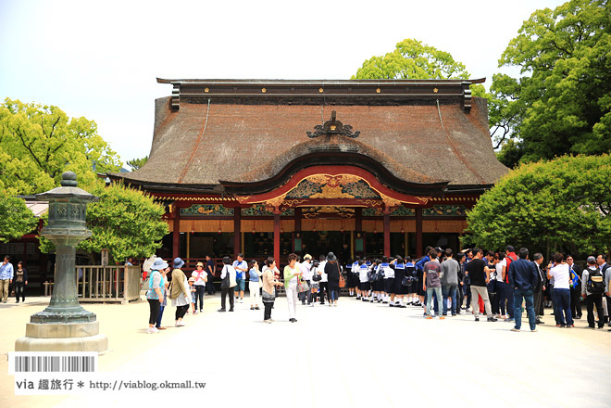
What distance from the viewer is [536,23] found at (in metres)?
29.9

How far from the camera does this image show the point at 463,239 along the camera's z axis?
868 inches

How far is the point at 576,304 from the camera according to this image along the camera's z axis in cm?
1507

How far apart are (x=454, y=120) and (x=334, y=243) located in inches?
394

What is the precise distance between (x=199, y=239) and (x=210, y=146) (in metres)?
4.68

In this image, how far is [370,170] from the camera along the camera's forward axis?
21.9m

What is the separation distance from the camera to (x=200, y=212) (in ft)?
81.3

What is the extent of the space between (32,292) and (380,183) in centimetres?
1636

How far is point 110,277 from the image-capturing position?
1931cm

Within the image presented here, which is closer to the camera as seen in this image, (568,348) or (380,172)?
(568,348)

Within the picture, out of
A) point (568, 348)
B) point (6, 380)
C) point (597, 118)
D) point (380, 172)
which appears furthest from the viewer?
point (597, 118)

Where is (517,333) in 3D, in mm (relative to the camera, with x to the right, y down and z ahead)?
(4493, 2743, 11641)

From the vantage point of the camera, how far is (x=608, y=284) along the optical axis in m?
12.4

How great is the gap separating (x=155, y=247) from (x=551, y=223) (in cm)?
1398

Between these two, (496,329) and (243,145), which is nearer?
(496,329)

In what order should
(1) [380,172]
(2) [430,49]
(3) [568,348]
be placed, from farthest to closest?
1. (2) [430,49]
2. (1) [380,172]
3. (3) [568,348]

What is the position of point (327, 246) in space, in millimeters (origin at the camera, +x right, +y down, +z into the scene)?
(1040, 2014, 26203)

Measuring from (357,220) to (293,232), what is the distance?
3.00 metres

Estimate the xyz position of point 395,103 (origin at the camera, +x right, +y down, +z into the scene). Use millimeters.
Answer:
(5067, -5638, 30766)

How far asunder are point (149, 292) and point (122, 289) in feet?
30.6

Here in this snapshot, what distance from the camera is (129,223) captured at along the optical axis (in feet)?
63.2

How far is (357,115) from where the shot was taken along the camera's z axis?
1164 inches

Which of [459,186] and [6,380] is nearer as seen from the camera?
[6,380]
